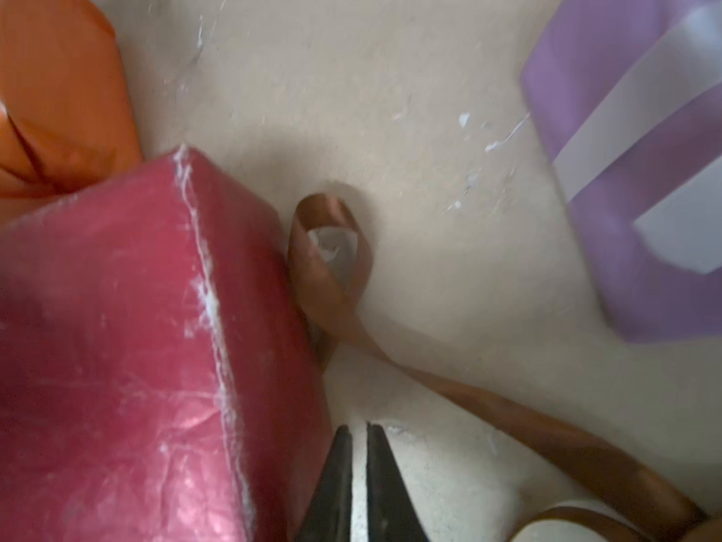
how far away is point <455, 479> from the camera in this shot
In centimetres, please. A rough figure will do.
14
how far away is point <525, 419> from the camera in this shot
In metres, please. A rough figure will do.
0.14
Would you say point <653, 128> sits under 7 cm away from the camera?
No.
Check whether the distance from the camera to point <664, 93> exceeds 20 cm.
No.
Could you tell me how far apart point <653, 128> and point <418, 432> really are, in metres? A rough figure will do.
0.14
